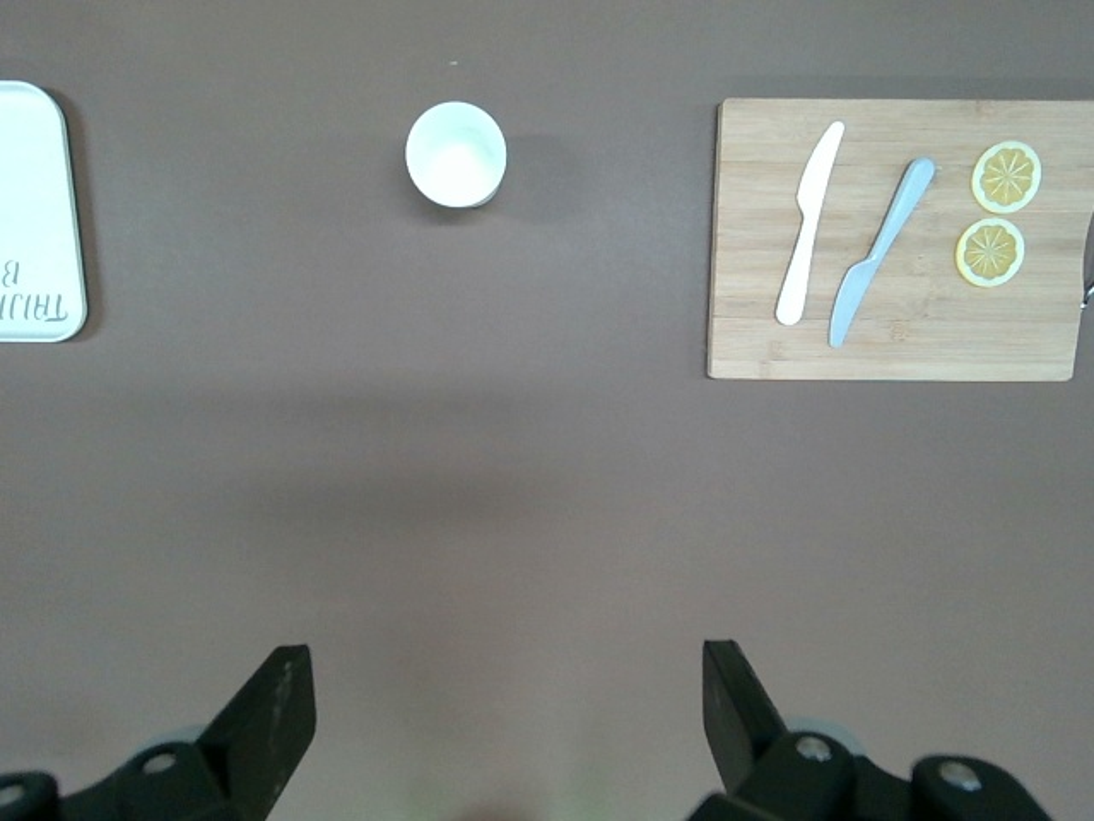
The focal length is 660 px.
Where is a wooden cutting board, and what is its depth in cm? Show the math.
Position in the image: (925, 324)
Endpoints: (900, 378), (902, 101)
Span in the image = sqrt((902 - 900)^2 + (378 - 101)^2) = 277 px
Actual span ≈ 23.7 cm
Depth = focal length * actual span / span in the image = 660 * 23.7 / 277 = 56.5 cm
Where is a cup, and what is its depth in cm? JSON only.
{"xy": [453, 144], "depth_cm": 56.7}
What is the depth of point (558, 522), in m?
0.629
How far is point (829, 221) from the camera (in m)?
0.571
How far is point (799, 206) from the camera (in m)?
0.570
